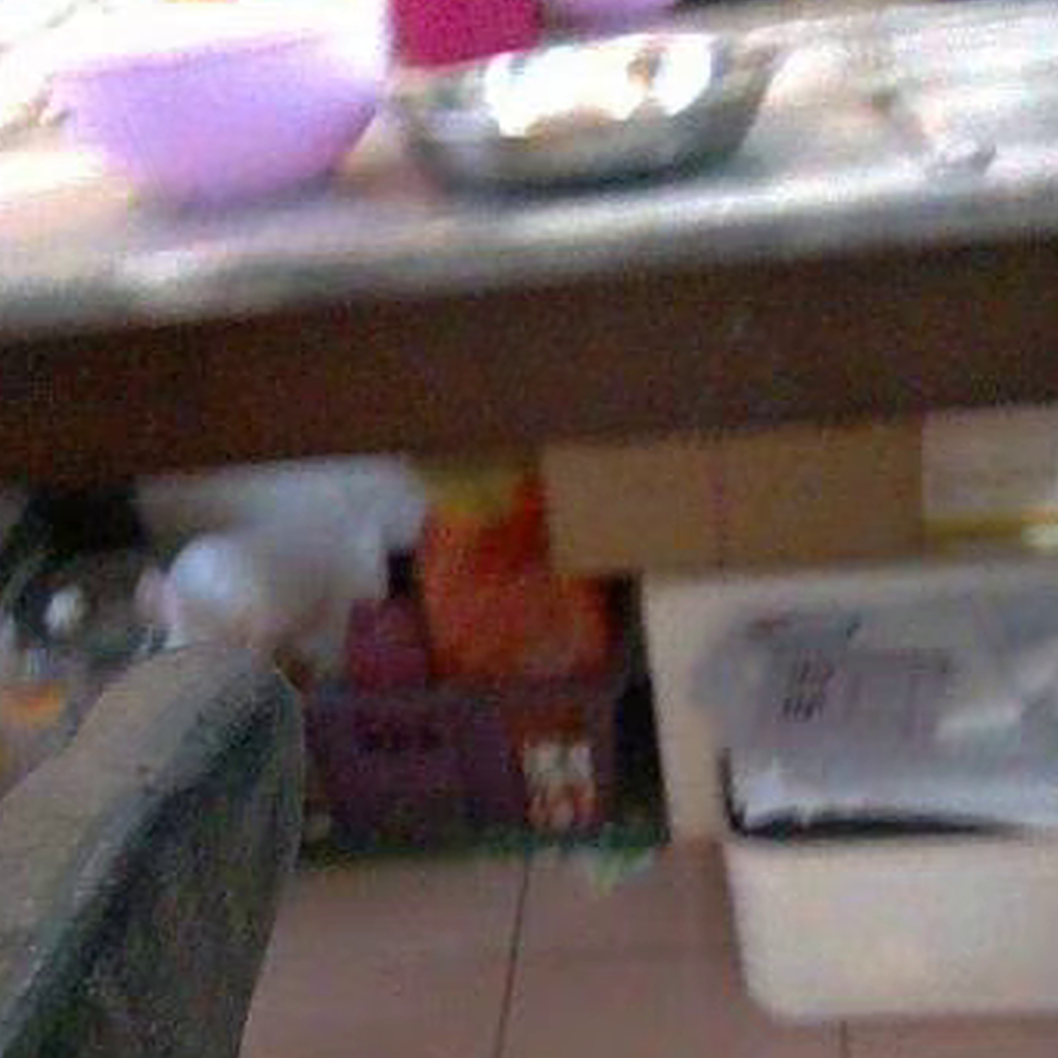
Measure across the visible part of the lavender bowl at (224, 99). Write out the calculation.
Real size ≈ 12.2 cm
Opposite edges: (68, 117), (383, 82)
Size in the image = √((383 - 68)² + (117 - 82)²) = 317 px
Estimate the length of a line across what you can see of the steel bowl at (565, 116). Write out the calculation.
Real size ≈ 13.5 cm
Opposite edges: (406, 139), (765, 88)
Size in the image = √((765 - 406)² + (139 - 88)²) = 363 px
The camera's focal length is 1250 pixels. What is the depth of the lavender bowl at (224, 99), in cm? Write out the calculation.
Distance from the camera = focal length × real size / size in the image = 1250 × 12.2 / 317 = 48.1 cm
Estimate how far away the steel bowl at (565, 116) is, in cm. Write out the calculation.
Distance from the camera = focal length × real size / size in the image = 1250 × 13.5 / 363 = 46.5 cm
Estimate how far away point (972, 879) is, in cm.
90.3
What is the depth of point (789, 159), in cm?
47.0
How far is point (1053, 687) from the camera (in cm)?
90.6
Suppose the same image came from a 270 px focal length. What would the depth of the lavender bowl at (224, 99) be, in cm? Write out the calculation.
Distance from the camera = focal length × real size / size in the image = 270 × 12.2 / 317 = 10.4 cm
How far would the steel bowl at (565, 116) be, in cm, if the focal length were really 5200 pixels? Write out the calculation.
Distance from the camera = focal length × real size / size in the image = 5200 × 13.5 / 363 = 193.4 cm
